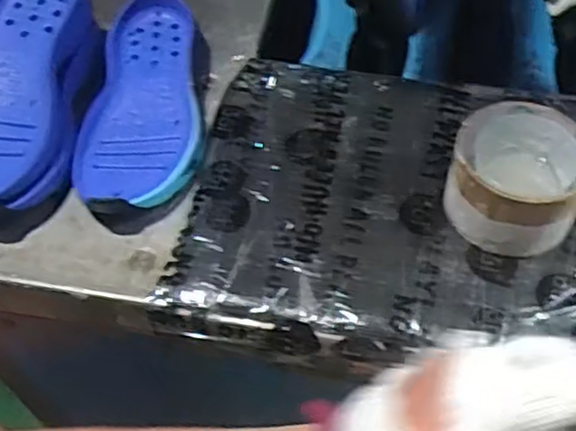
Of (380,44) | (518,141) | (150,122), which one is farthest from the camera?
(380,44)

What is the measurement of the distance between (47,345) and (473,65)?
2.974 ft

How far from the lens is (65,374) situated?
0.580 m

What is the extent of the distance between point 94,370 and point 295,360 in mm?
199

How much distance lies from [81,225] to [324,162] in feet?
0.570

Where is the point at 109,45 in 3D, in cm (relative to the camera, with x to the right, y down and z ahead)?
(-13.8, -13.1, 55.0)

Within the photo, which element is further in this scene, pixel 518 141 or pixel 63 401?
pixel 63 401

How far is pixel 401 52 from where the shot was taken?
0.666 metres

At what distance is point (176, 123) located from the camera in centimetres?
52.9

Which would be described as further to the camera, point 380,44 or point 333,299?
point 380,44

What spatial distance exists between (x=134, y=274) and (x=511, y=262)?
0.242 metres

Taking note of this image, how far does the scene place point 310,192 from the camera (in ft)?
1.606

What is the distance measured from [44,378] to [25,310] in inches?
3.39

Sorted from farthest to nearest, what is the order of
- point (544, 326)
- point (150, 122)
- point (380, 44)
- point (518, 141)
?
point (380, 44), point (150, 122), point (518, 141), point (544, 326)

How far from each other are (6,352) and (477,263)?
0.375 m

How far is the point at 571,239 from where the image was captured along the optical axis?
1.519 feet

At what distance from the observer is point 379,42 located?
0.663 m

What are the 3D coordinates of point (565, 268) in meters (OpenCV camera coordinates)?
(0.176, 0.034, 0.453)

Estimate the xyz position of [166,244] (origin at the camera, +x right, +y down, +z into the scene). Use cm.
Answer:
(-8.1, 2.0, 47.6)

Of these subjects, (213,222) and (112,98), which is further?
(112,98)

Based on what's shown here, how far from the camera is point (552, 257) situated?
45.9cm

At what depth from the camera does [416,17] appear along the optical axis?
26.52 inches

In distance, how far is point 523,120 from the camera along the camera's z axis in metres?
0.470
